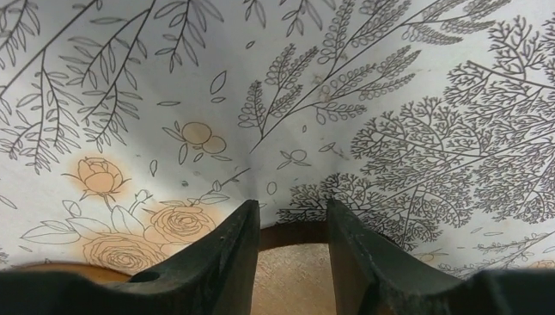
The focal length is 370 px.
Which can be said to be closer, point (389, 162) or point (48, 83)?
point (48, 83)

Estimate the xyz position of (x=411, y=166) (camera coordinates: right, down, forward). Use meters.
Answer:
(0.051, 0.003, 0.140)

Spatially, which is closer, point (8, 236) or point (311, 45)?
point (311, 45)

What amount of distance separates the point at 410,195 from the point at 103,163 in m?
0.12

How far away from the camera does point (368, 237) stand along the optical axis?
101 millimetres

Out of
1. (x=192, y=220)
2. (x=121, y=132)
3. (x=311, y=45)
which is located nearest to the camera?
(x=311, y=45)

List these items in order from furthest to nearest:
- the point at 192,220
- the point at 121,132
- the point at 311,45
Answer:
1. the point at 192,220
2. the point at 121,132
3. the point at 311,45

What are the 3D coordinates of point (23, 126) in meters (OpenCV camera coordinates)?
(-0.084, -0.010, 0.126)

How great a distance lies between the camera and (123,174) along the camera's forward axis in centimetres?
14.2

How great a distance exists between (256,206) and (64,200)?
0.256 feet

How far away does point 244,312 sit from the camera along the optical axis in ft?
0.36

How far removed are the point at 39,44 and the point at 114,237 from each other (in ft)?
0.30

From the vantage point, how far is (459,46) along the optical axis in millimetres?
107

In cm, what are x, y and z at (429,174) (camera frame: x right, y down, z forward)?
(6.0, 0.7, 14.3)

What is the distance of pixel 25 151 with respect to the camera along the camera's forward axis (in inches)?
5.25

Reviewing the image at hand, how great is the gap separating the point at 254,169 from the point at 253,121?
22mm

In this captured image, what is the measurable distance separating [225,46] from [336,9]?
1.29 inches

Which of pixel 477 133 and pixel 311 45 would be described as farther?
pixel 477 133

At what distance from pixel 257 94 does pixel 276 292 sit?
0.11 m

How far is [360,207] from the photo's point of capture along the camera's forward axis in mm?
156

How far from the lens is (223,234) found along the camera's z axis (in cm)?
10.5

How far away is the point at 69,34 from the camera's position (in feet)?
0.34

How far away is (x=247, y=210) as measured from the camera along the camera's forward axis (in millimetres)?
129
